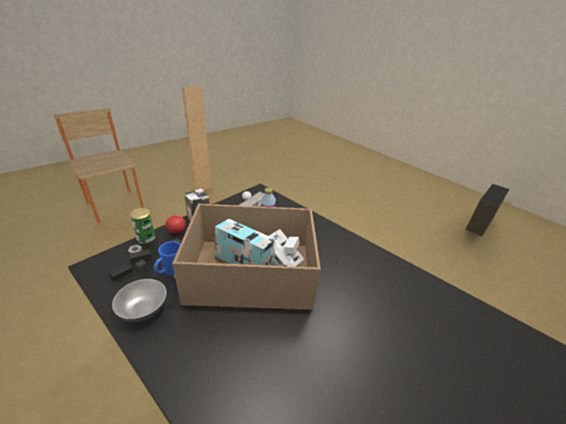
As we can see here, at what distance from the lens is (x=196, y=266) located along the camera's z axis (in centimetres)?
81.0

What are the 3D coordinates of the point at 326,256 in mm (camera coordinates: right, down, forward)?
(163, 166, 1116)

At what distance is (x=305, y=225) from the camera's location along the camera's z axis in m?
1.100

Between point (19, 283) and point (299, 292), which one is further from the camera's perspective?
point (19, 283)

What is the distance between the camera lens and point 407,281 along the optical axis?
103.4 cm

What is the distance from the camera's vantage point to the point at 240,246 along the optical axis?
883 mm

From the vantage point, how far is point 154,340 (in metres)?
0.800

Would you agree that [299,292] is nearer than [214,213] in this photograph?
Yes

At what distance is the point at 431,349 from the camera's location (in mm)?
825

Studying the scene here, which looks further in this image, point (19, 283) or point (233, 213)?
point (19, 283)

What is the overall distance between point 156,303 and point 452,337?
869 mm

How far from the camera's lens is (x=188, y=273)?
0.825 metres

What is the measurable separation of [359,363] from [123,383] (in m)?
1.378

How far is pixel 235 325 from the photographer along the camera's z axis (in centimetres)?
85.2

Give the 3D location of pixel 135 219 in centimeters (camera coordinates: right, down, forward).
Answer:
(-51.5, 2.6, 104.8)

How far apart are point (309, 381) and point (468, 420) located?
0.365 metres

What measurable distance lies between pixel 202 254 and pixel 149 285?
21.6 centimetres
